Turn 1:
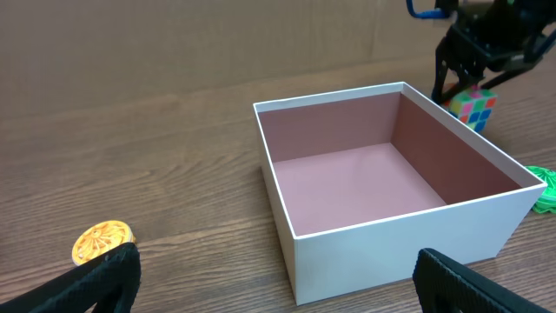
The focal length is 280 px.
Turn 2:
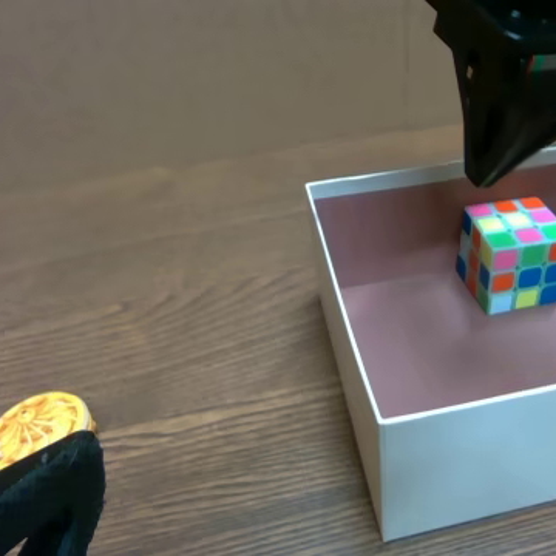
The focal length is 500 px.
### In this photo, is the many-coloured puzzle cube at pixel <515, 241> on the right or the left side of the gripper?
right

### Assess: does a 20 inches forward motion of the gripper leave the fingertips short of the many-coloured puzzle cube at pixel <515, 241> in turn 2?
no

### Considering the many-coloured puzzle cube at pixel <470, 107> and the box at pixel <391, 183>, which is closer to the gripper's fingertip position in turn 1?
box

